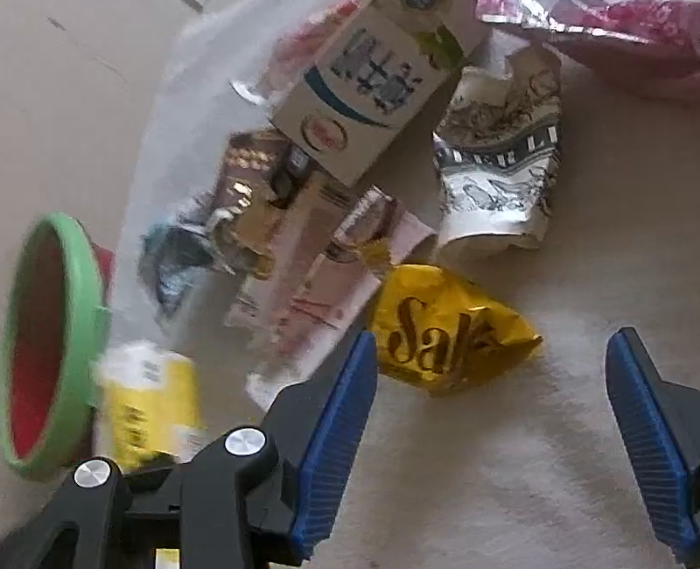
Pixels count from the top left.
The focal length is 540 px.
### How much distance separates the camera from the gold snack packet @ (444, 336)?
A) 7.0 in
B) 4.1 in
A

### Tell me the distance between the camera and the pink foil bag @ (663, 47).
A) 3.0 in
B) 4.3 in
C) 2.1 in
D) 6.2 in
D

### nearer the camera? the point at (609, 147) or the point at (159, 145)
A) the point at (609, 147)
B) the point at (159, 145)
A

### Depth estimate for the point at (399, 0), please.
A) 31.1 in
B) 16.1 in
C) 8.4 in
C

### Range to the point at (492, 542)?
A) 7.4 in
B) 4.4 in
A

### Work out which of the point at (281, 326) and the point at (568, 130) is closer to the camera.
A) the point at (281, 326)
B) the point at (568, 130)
B

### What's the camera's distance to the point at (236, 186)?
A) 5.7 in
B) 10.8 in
B

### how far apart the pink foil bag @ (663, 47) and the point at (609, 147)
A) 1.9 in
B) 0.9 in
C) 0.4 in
A

